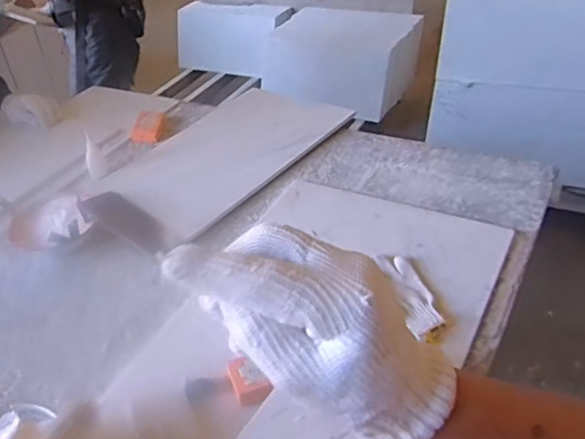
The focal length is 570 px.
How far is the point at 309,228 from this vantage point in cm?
101.7

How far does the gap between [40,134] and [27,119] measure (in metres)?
0.068

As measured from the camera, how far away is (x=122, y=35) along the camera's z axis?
1.832 meters

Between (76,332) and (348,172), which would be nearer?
(76,332)

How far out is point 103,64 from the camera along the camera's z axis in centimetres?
182.0

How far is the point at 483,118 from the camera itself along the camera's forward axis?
2185 mm

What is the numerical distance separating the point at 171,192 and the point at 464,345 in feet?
2.071

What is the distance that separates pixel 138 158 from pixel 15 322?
491 mm

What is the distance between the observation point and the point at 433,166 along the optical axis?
3.817 feet

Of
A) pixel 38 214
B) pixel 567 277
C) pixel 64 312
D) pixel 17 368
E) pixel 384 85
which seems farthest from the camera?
pixel 384 85

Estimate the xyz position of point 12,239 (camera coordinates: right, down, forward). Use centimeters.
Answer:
(-50.9, 3.5, 97.9)

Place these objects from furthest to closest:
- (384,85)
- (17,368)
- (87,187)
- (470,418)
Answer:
1. (384,85)
2. (87,187)
3. (17,368)
4. (470,418)

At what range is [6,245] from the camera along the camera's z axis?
0.975 metres

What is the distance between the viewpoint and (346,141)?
1.257 m

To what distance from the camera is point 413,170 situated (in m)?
1.154

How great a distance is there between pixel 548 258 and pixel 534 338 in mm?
352

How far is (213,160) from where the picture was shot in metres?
1.213

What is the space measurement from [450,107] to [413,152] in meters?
1.086

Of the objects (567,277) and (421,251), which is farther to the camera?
(567,277)

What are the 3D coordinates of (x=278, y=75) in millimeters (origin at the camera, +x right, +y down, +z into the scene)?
(-80, -715, 2909)

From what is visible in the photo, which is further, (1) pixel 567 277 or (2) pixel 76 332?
(1) pixel 567 277

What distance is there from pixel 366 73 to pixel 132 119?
145.1 cm

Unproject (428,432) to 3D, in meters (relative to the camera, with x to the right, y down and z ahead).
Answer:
(0.066, 0.104, 0.281)
